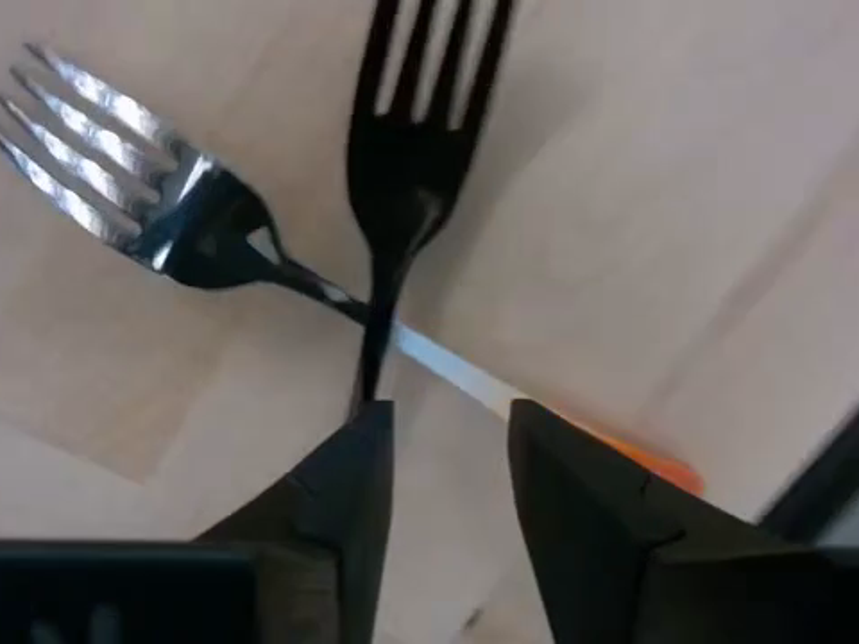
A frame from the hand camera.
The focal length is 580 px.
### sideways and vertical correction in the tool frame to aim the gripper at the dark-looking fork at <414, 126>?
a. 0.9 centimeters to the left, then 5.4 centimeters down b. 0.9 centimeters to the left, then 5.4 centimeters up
b.

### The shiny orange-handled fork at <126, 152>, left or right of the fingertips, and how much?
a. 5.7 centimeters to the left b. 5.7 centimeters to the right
a.

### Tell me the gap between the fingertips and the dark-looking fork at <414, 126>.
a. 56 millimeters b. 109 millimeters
a.

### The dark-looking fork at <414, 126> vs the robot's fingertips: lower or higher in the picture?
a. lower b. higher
b.

